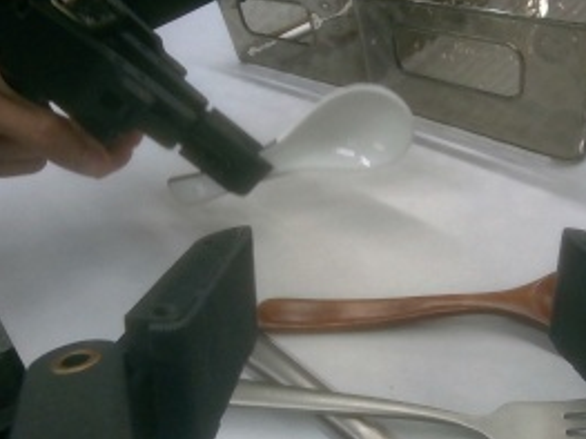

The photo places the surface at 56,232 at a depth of 0.320 metres.
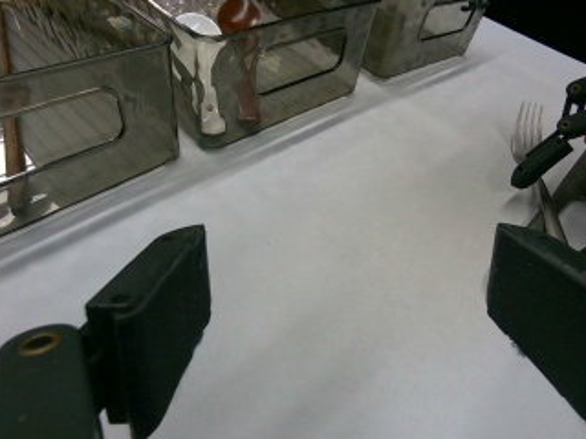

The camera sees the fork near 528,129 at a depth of 0.334 metres.
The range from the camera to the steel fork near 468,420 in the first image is 0.159 metres.
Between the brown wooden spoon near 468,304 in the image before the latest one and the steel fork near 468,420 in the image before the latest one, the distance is 0.046 metres.
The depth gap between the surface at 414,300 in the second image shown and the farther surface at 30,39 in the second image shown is 0.114 metres.
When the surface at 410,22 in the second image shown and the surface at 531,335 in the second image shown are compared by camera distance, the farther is the surface at 410,22 in the second image shown.
